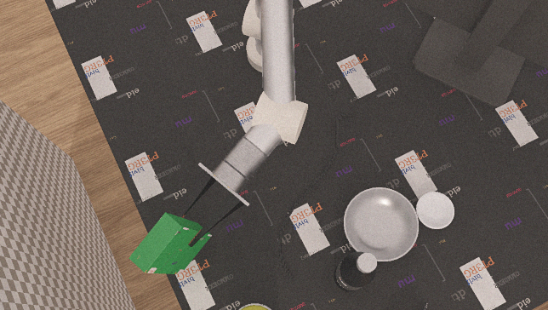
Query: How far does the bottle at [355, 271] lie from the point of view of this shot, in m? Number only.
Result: 0.853
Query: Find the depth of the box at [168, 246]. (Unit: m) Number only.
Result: 0.872
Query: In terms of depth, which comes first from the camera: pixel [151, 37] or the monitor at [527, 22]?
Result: monitor at [527, 22]
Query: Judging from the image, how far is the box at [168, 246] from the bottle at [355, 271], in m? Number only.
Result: 0.312
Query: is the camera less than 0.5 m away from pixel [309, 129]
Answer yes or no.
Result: no
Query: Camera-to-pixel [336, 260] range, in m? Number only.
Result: 1.040
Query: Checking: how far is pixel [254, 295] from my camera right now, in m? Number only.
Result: 1.020
